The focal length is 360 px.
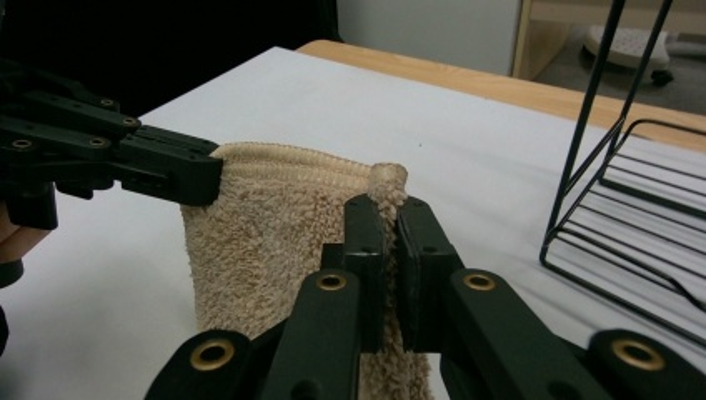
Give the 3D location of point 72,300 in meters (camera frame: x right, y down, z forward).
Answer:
(-0.233, 0.084, 0.299)

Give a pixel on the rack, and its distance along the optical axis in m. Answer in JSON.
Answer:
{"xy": [633, 200], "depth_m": 0.286}

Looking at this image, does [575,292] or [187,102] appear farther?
[187,102]

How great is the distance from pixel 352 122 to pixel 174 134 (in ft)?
0.937

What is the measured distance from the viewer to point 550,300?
0.776ft

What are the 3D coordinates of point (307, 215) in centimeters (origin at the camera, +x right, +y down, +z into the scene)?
(-1.6, 0.6, 13.0)

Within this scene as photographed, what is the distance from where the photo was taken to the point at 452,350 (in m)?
0.072

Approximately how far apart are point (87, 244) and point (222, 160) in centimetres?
28.1

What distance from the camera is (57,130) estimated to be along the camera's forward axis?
0.142 meters

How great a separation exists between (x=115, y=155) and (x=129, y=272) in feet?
0.677

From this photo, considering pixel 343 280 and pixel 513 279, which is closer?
pixel 343 280

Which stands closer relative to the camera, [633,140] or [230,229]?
[230,229]

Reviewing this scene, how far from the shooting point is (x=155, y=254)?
32.4 cm

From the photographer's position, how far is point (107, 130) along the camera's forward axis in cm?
16.5

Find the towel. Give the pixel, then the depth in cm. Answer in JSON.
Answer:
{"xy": [267, 234], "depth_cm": 14.6}

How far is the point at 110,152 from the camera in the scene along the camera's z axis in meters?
0.147

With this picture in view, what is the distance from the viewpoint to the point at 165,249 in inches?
12.84

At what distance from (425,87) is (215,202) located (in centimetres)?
37.4

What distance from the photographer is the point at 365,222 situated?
8.8 cm
